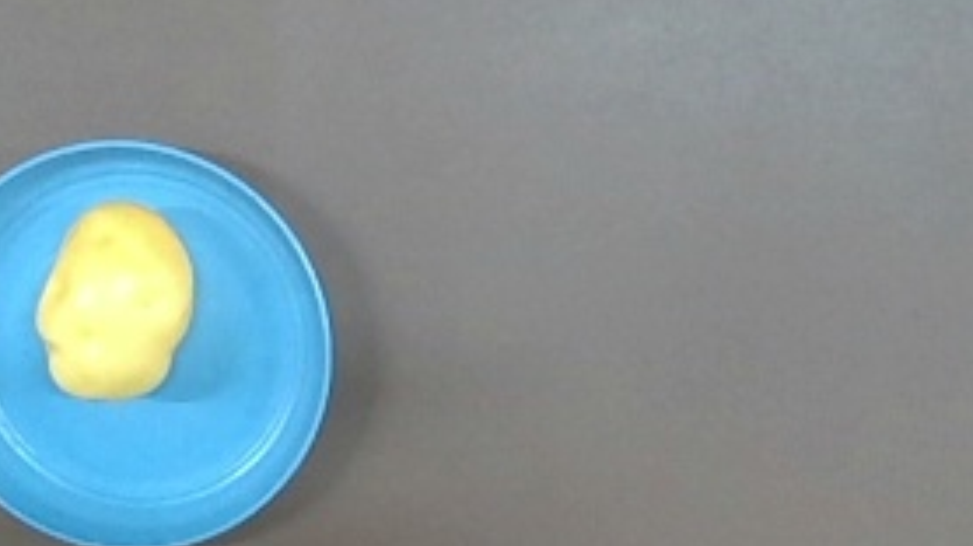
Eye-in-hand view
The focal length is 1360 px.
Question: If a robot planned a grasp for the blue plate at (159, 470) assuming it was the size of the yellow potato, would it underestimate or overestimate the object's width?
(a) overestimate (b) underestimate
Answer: b

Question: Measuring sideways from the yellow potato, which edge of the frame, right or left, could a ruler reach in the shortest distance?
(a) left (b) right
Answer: a

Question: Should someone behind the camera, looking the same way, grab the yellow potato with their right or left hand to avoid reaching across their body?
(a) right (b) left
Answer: b

